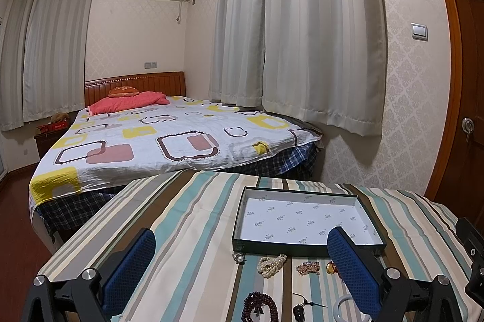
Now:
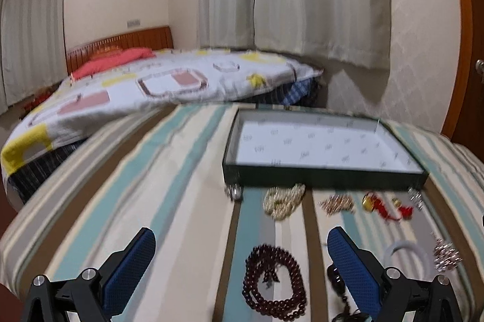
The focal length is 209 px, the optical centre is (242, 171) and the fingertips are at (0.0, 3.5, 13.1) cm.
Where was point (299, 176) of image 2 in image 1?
[284, 248]
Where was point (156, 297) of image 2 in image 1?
out of view
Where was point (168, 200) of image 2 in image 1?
[193, 260]
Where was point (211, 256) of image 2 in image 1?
[223, 298]
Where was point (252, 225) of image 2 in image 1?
[249, 280]
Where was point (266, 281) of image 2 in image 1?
[255, 312]
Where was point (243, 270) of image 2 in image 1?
[242, 305]
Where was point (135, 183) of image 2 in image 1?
[167, 243]
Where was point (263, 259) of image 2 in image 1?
[255, 300]
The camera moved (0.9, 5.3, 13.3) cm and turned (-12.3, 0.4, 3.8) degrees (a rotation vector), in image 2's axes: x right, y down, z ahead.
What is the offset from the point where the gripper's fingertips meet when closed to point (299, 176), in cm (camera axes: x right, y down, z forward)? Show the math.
In image 1: (284, 248)
Lens distortion: too large to triangulate
Estimated depth ≈ 25.7 cm
Right of the camera ≈ 7.2 cm
Down from the camera ≈ 0.6 cm
Offset = (right, down, depth) − fingertips = (7.2, 0.6, 25.7) − (0.0, 3.5, 13.1) = (7.2, -2.9, 12.6) cm
Between the fingers? no
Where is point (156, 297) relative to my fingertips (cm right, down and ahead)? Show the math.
In image 1: out of view, so can't triangulate
Estimated depth ≈ 15.0 cm
Right of the camera ≈ -7.6 cm
Down from the camera ≈ 11.2 cm
Offset = (right, down, depth) − fingertips = (-7.6, 11.2, 15.0) − (0.0, 3.5, 13.1) = (-7.6, 7.7, 1.9) cm
Between the fingers? no
